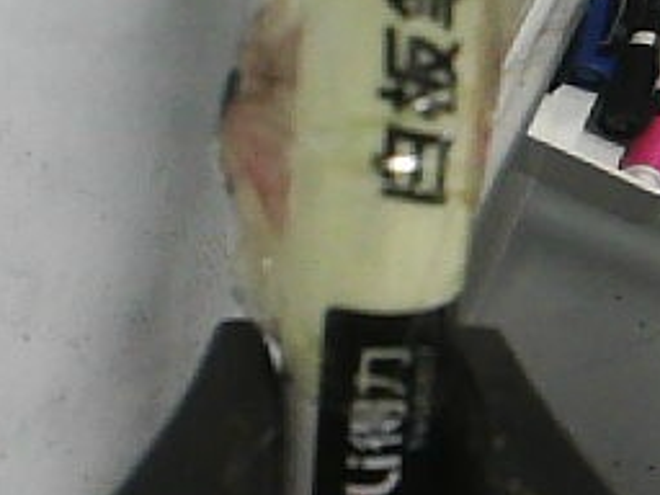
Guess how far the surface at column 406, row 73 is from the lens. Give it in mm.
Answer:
95 millimeters
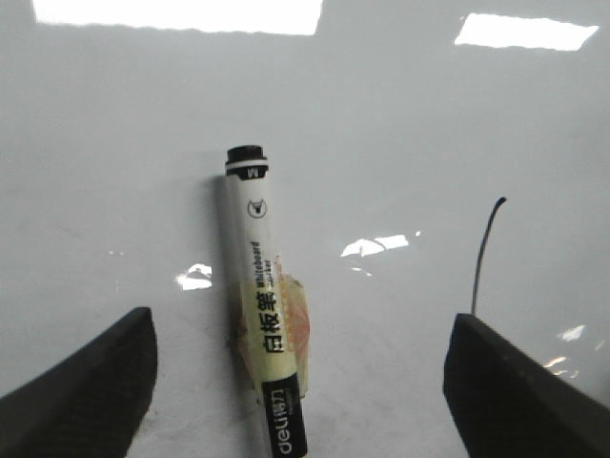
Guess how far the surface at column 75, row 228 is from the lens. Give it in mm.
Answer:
164 millimeters
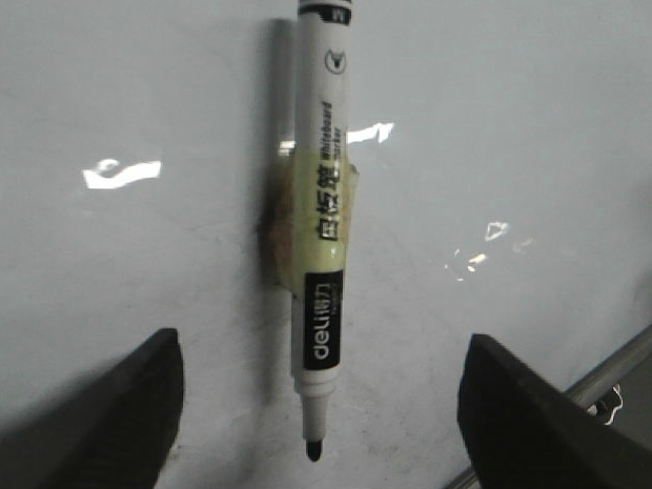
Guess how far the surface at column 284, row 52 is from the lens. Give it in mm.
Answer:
159 millimeters
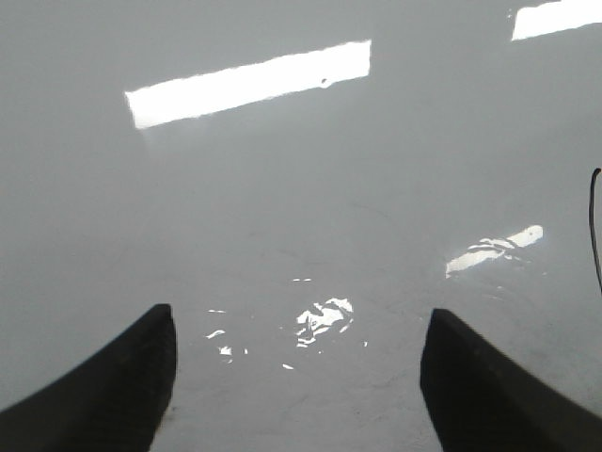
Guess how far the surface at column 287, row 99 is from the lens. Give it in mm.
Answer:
256 millimeters
